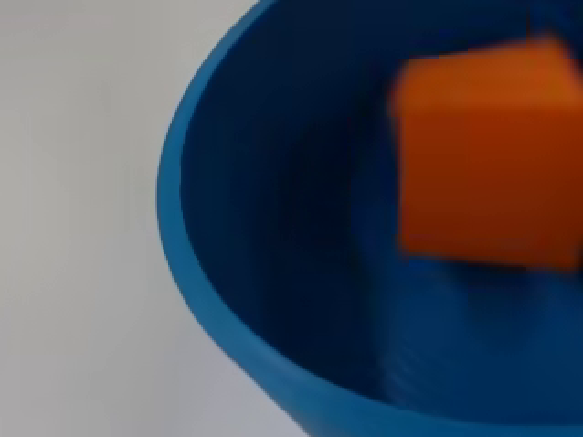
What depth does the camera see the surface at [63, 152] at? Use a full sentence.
The surface at [63, 152] lies at roughly 0.340 m from the camera.
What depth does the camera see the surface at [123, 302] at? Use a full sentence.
The surface at [123, 302] lies at roughly 0.265 m from the camera.
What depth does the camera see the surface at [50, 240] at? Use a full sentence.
The surface at [50, 240] lies at roughly 0.300 m from the camera.
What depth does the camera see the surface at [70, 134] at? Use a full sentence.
The surface at [70, 134] lies at roughly 0.349 m from the camera.
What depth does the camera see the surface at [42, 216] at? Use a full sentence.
The surface at [42, 216] lies at roughly 0.312 m from the camera.
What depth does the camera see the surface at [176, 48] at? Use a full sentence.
The surface at [176, 48] lies at roughly 0.366 m from the camera.
